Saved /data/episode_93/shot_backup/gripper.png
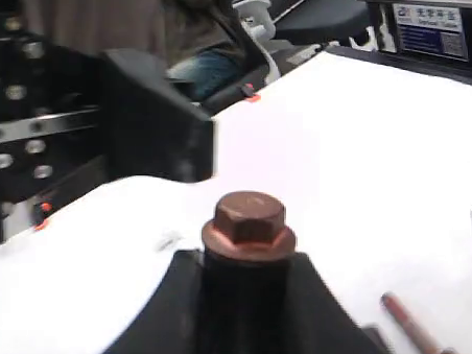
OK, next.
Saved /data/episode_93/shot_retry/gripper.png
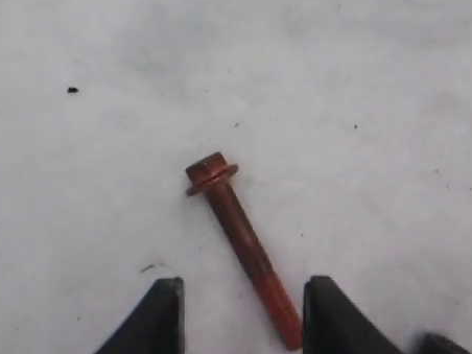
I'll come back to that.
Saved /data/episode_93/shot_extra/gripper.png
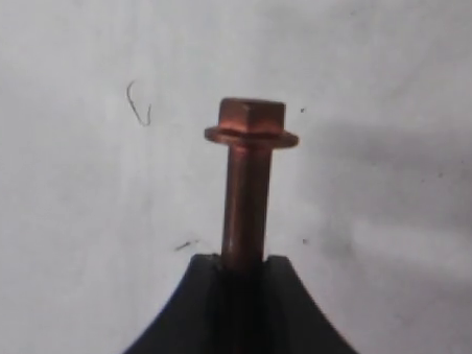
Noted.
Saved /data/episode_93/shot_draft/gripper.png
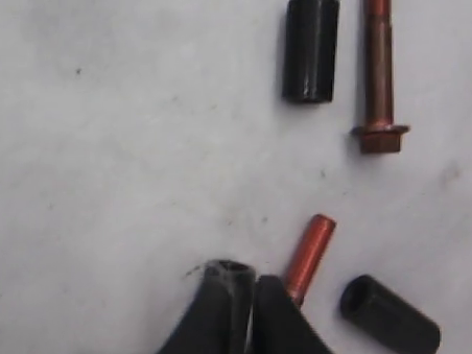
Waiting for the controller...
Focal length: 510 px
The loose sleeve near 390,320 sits 7.7 in from the camera.
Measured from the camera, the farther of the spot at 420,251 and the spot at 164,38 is the spot at 420,251.
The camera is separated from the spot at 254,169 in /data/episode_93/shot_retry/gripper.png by 7.6 in.
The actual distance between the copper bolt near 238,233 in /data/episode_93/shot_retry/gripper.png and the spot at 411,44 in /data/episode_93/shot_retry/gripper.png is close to 3.7 in.
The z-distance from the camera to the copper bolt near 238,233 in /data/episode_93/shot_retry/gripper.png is 7.4 in.
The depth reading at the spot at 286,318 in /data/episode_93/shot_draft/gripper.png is 3.5 in.
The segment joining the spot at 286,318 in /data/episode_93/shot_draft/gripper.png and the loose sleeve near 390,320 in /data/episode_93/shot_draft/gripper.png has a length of 4.7 in.
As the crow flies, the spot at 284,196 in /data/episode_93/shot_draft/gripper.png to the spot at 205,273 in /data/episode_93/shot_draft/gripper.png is 1.6 in.
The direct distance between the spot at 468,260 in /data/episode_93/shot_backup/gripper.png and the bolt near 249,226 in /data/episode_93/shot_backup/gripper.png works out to 11.6 in.
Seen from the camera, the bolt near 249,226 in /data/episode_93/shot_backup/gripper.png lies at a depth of 4.0 in.
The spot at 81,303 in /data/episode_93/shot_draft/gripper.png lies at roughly 7.1 in from the camera.
